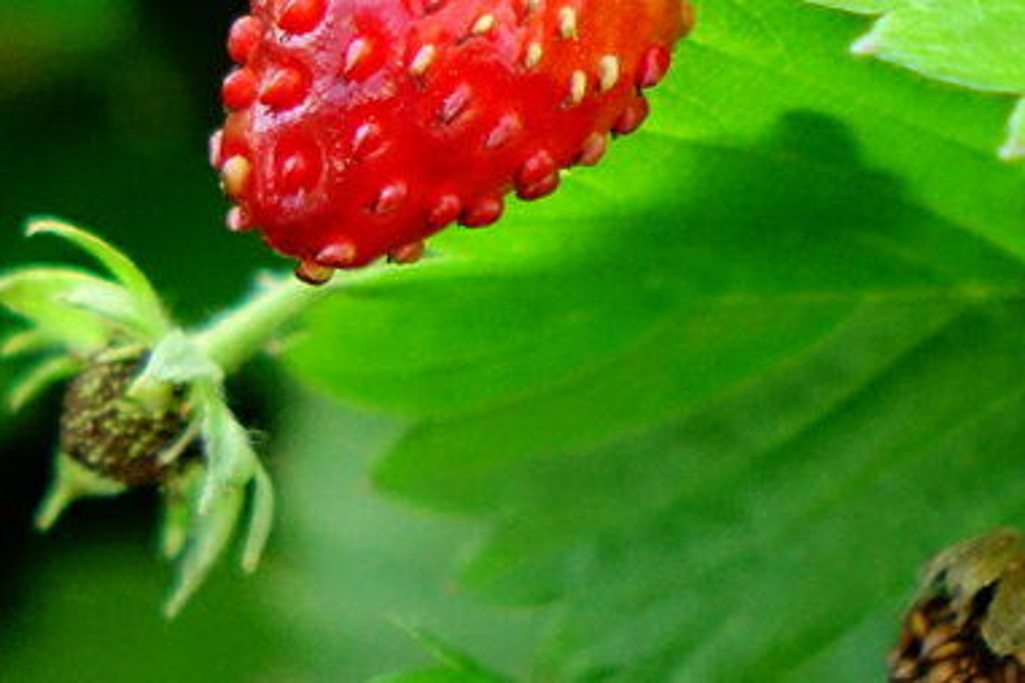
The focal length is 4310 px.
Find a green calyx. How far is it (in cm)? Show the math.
Pixel: (135, 404)
Edges: (30, 224), (248, 568)
Size in pixels = sqrt((248 - 30)^2 + (568 - 224)^2) = 407 px
Physical size ≈ 1.2 cm
Depth = focal length * physical size / size in pixels = 4310 * 1.2 / 407 = 12.7 cm
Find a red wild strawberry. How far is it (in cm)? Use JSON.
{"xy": [450, 9], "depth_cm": 12.3}
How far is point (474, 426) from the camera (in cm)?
13.7
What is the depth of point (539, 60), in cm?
12.3
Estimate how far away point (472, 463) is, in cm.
13.8
